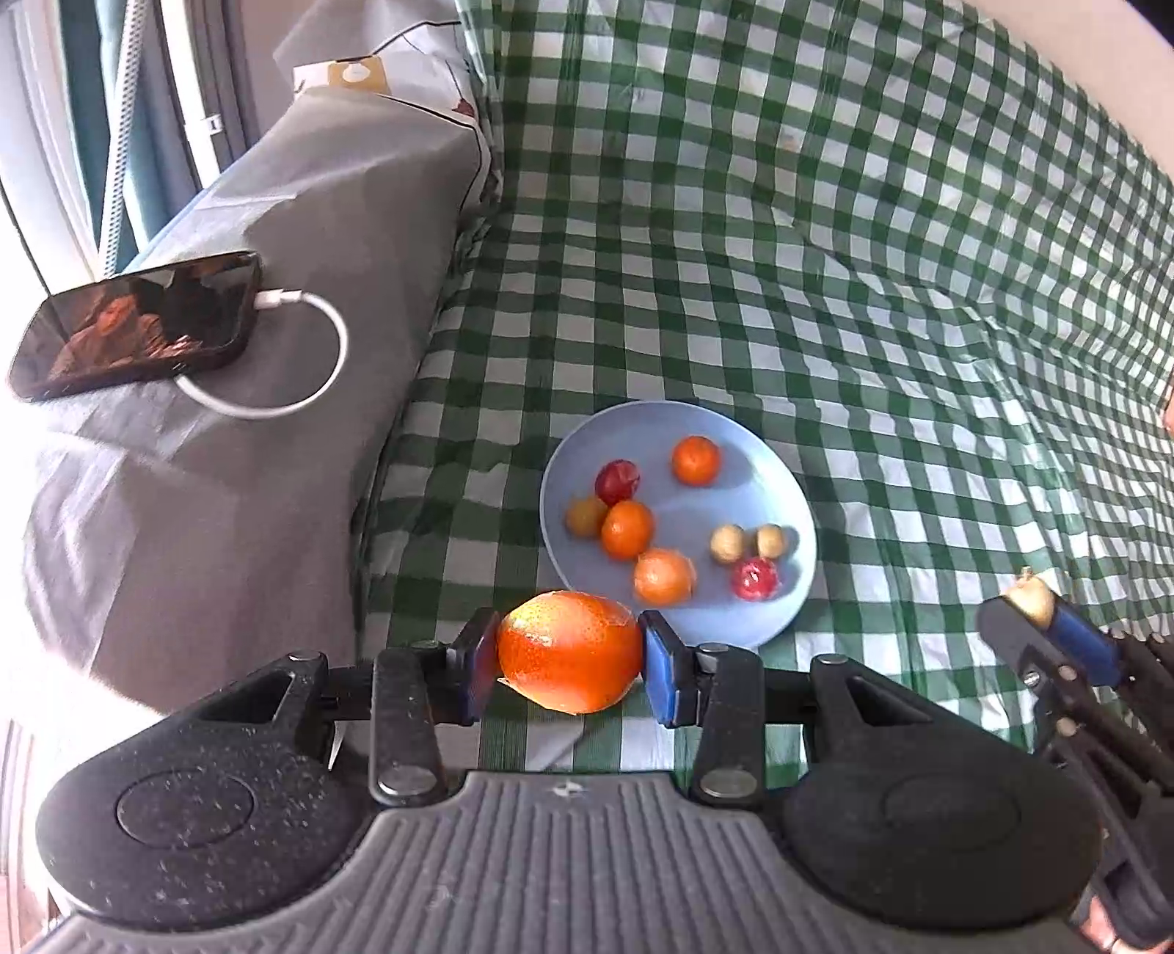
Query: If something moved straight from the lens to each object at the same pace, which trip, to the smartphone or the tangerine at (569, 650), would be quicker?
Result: the tangerine
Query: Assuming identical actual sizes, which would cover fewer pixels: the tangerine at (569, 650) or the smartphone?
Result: the smartphone
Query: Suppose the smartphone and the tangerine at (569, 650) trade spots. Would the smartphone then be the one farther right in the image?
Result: yes
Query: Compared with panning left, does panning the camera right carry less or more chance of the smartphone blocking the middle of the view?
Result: less
